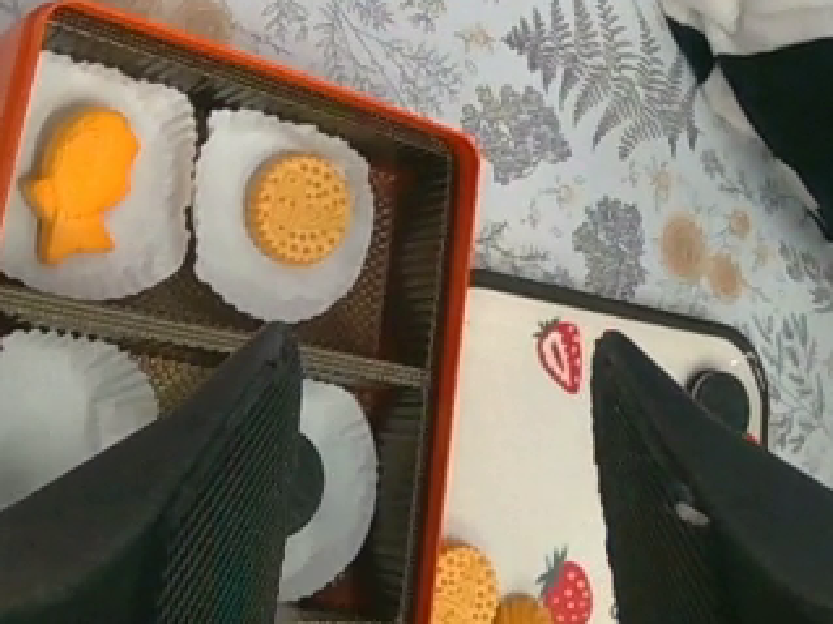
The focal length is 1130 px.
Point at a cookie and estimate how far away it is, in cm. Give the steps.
Pixel: (293, 197)
Edges: (298, 152), (298, 265)
Apparent size = 265 − 152 = 113 px
True size ≈ 4.8 cm
Distance from the camera = focal length × true size / apparent size = 1130 × 4.8 / 113 = 48.0 cm
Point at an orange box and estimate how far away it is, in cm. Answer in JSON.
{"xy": [379, 340], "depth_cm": 50.8}
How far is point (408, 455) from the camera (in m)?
0.477
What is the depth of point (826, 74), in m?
0.622
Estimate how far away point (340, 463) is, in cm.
48.1
